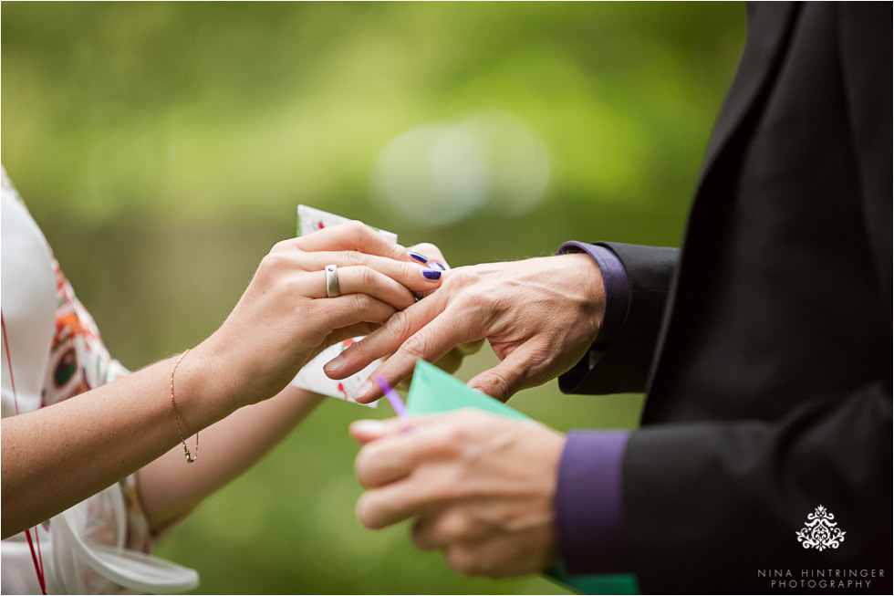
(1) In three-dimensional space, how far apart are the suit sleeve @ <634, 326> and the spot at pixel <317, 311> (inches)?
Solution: 9.1 inches
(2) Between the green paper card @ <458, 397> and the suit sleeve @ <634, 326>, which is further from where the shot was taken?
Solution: the suit sleeve
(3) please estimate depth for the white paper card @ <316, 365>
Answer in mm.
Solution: 764 millimetres
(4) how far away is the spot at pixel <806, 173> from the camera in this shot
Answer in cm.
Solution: 47.7 centimetres
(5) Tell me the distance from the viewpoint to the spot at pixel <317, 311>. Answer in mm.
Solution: 640 millimetres
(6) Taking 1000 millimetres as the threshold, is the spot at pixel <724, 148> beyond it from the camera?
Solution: nope
